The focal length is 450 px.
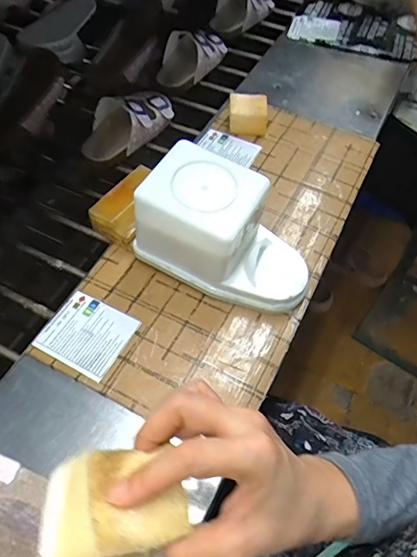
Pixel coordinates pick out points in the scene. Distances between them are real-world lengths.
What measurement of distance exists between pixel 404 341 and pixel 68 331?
1162mm

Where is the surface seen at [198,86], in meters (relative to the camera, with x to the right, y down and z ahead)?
(-0.019, -0.351, 0.815)

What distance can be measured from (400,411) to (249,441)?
3.663 ft

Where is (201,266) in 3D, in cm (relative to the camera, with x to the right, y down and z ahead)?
(-0.7, -1.2, 45.9)

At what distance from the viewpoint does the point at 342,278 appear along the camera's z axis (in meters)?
1.381

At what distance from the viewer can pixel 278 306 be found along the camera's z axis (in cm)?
47.1

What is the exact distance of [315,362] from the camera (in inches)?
50.37

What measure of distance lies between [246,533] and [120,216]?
36.4cm

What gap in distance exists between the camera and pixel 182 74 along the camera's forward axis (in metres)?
0.808

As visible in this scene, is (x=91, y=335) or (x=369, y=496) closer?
(x=369, y=496)

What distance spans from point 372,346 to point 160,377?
41.40 inches

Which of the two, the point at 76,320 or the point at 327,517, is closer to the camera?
the point at 327,517

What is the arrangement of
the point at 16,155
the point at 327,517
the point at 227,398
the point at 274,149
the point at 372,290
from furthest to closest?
the point at 372,290 > the point at 16,155 > the point at 274,149 > the point at 227,398 > the point at 327,517

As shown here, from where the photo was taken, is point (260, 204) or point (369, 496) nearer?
point (369, 496)

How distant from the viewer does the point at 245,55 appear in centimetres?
85.8

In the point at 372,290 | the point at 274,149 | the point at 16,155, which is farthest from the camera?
the point at 372,290

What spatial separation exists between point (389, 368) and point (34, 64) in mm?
1171

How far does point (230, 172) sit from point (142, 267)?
15.2 cm

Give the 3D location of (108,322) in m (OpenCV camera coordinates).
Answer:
(-0.105, 0.046, 0.471)

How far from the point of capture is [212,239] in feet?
1.351

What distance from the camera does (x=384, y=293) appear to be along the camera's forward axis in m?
1.418

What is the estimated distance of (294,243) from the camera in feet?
1.798

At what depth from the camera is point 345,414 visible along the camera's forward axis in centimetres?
118.8
